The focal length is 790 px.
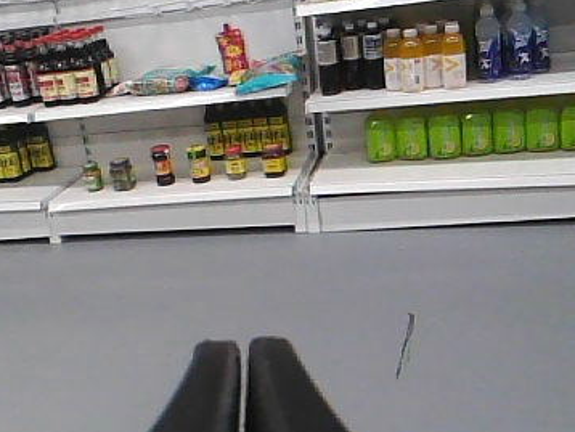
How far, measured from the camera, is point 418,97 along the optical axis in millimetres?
2395

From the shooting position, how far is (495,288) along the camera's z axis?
2.090 meters

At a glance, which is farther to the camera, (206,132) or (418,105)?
(206,132)

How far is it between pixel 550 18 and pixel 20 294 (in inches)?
73.26

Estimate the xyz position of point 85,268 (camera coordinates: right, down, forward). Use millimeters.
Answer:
(-651, 173, 2527)

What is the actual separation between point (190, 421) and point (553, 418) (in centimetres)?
163.3

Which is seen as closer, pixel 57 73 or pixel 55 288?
pixel 55 288

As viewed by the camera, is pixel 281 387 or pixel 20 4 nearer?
pixel 281 387

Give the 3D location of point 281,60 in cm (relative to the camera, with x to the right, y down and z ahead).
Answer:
(-2.2, -53.1, 270.1)

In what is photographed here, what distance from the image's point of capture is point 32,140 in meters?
3.018

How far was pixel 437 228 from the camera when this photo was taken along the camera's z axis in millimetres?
2477

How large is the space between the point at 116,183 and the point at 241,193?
0.479 m

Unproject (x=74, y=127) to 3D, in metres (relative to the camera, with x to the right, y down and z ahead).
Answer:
(-0.821, -0.339, 3.009)

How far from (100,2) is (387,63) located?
1.095 m

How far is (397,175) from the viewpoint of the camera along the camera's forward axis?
99.26 inches

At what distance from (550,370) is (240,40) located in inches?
60.48

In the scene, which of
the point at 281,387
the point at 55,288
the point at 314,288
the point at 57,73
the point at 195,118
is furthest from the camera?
the point at 195,118

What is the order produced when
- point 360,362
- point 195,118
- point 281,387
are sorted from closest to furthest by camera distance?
point 281,387 < point 360,362 < point 195,118

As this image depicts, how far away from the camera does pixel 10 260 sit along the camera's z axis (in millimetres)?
2667

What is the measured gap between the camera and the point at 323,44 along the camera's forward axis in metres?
2.500

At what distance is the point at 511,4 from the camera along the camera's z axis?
2.372 m

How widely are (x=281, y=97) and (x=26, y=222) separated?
1022 mm

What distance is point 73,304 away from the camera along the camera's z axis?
2.306 m
